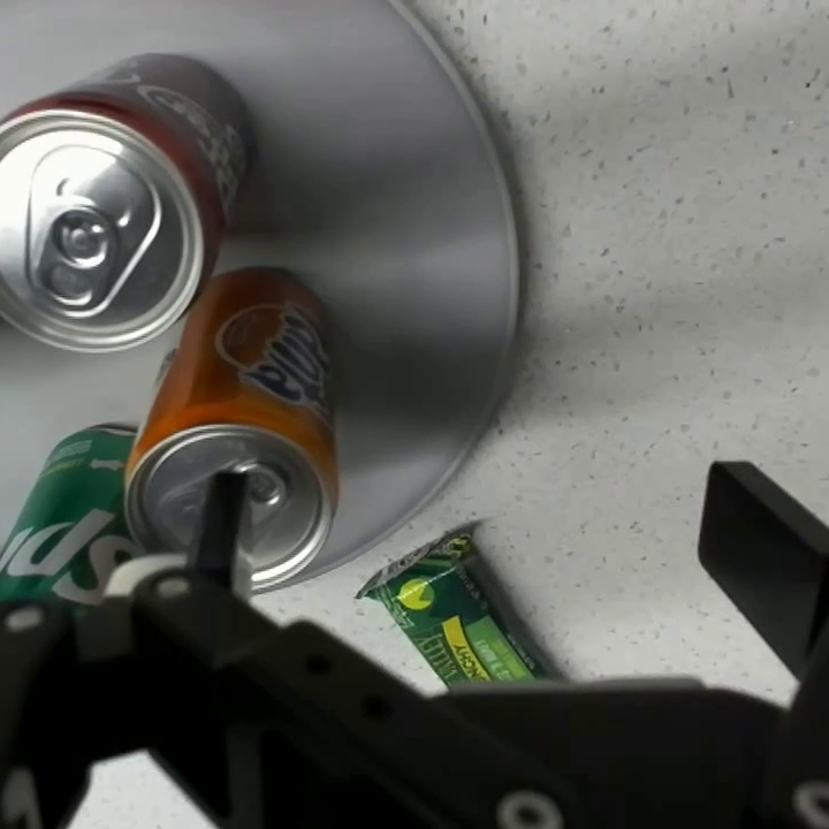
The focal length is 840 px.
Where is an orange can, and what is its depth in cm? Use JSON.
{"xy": [243, 404], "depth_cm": 21.3}
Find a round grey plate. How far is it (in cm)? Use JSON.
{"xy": [375, 208], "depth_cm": 28.4}
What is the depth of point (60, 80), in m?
0.267
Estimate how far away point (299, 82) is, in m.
0.264
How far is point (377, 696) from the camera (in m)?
0.084
